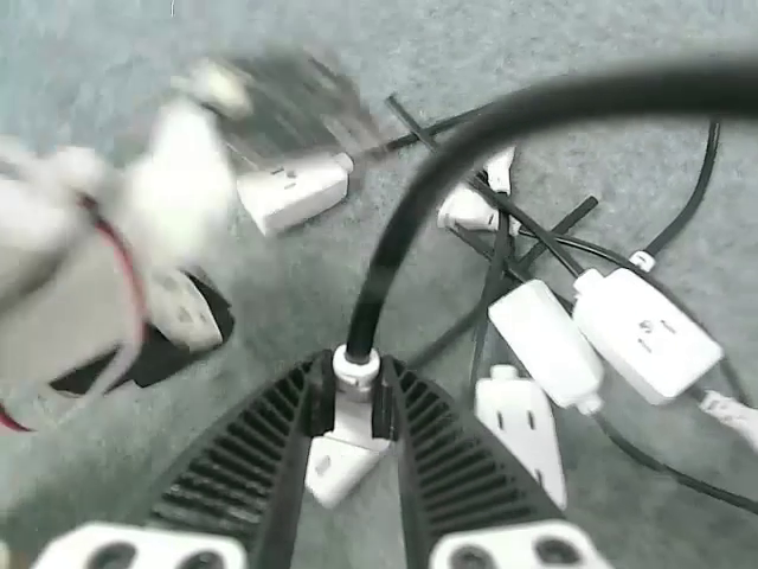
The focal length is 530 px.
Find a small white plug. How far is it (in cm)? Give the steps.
Location: (661, 352)
Edges: (607, 360), (668, 300)
Size in pixels = √((668 − 607)² + (360 − 300)²) = 86 px
Physical size ≈ 3.3 cm
Depth = focal length × physical size / size in pixels = 530 × 3.3 / 86 = 20.3 cm
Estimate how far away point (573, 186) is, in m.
0.274
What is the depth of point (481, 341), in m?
0.242
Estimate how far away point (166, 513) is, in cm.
8.0
